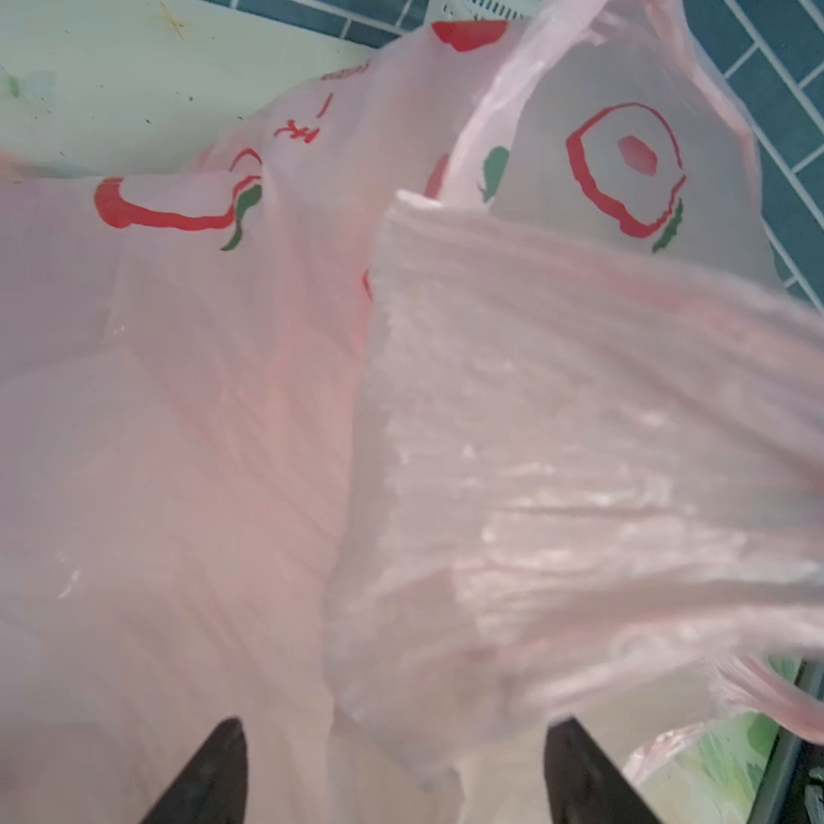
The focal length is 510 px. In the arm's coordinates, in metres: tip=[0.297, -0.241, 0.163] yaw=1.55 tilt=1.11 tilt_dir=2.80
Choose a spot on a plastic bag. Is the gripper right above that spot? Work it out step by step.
Plastic bag: pixel (24, 491)
Spot straight below the gripper: (194, 746)
Offset right in the image: about -0.085 m
Offset up in the image: about 0.084 m
Image right, in the arm's axes = (cos(yaw), sin(yaw)) = (cos(1.55), sin(1.55)) = (0.021, 1.000)
Image up, in the arm's axes = (-sin(yaw), cos(yaw)) = (-1.000, 0.021)
Move = offset right * image right + offset up * image up = -0.085 * (0.021, 1.000) + 0.084 * (-1.000, 0.021) = (-0.086, -0.083) m
Goal = tip + move = (0.297, -0.241) + (-0.086, -0.083) = (0.211, -0.324) m
Distance to move = sqrt((-0.086)^2 + (-0.083)^2) = 0.120 m
Lined up (within 0.02 m)? 0.120 >= 0.02, so no
